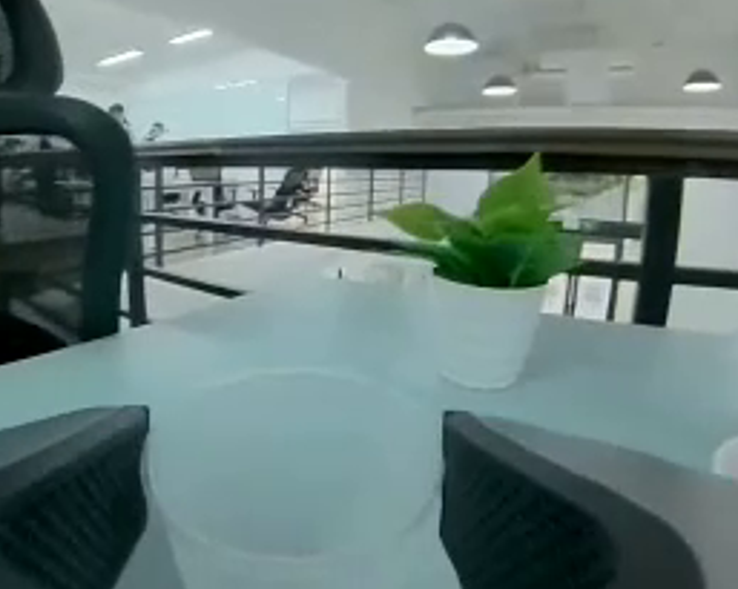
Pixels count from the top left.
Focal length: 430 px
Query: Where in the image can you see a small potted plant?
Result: [495, 268]
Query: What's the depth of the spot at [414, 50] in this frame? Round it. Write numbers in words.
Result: five hundred ninety-six centimetres
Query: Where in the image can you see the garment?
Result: garment not found
